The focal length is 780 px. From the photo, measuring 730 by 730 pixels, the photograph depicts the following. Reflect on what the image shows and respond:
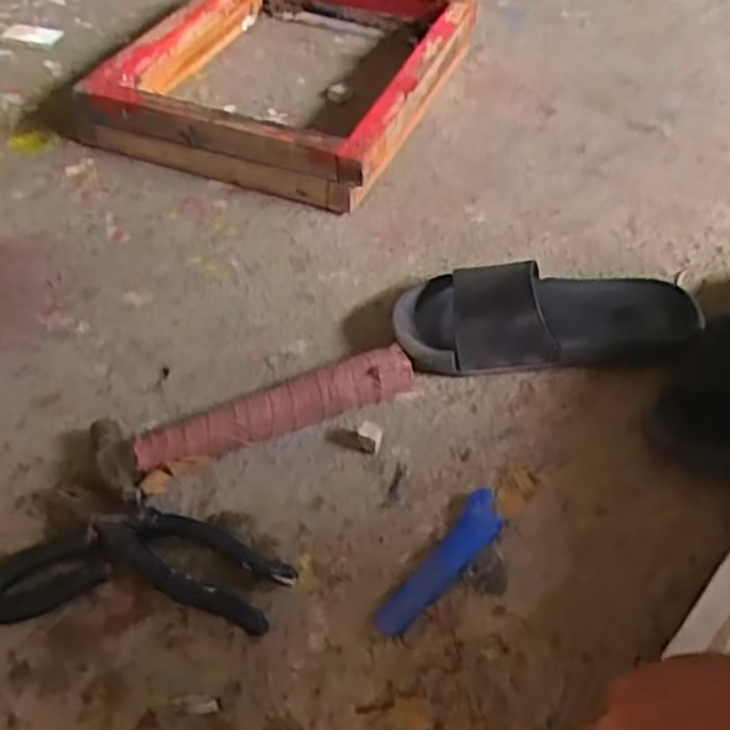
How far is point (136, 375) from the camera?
0.67 meters

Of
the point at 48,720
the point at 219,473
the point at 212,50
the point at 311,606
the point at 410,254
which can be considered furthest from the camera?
the point at 212,50

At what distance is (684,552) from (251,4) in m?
0.89

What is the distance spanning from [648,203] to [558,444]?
365mm

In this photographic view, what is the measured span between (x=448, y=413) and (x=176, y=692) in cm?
29.5

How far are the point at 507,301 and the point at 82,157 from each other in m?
0.52

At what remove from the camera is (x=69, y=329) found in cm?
70.7

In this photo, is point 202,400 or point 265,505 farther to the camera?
point 202,400

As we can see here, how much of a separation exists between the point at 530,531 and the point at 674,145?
57.0 cm

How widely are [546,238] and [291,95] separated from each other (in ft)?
1.30

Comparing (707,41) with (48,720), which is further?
(707,41)

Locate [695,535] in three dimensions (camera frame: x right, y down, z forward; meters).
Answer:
(0.243, 0.125, 0.581)

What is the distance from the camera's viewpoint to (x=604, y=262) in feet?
2.54

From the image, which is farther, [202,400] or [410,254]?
[410,254]

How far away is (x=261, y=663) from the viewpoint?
51.9 cm

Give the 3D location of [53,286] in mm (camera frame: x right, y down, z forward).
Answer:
(-296, -75, 740)

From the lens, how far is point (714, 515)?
591 mm

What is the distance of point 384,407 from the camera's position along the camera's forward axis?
0.66m

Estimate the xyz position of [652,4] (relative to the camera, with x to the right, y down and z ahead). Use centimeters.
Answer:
(42.3, -53.0, 113.3)

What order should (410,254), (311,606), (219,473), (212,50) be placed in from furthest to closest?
(212,50) > (410,254) > (219,473) > (311,606)

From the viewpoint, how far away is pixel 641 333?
68.1 centimetres

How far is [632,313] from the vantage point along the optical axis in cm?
69.2

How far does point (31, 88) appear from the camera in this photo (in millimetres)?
966
